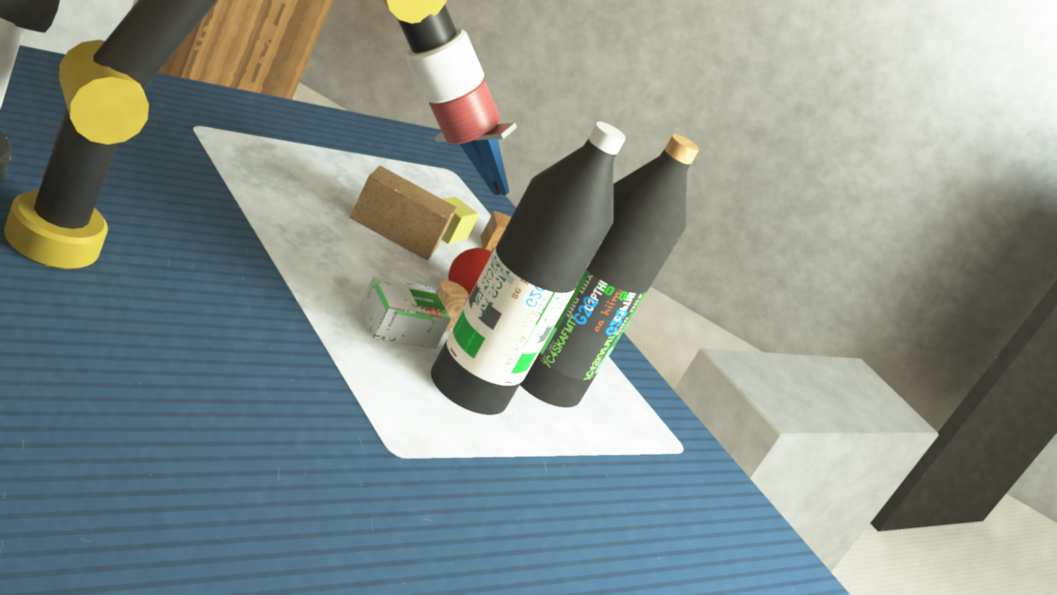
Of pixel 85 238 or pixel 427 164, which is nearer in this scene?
pixel 85 238

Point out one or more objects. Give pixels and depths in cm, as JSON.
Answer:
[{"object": "box", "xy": [402, 212], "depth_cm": 143.6}]

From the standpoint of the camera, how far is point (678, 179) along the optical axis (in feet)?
3.978

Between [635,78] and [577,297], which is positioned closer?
[577,297]

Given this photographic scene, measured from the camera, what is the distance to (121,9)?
3.265m

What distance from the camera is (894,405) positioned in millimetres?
2720

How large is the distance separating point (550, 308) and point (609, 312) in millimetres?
100

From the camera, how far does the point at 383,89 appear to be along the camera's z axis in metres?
4.131

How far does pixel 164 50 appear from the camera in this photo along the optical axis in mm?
1037

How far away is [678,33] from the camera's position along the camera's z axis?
382.0cm

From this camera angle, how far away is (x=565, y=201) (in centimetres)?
112.4

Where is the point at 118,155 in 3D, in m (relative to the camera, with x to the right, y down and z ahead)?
(-0.445, -0.154, 1.325)

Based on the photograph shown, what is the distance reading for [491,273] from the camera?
1.178 meters

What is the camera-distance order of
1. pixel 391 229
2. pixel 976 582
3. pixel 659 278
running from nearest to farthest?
pixel 391 229
pixel 976 582
pixel 659 278

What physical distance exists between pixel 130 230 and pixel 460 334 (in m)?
0.344

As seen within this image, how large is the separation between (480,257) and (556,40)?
8.749 ft

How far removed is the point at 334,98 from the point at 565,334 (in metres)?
3.086

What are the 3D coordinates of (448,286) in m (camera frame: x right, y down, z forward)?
(-0.087, -0.012, 1.322)
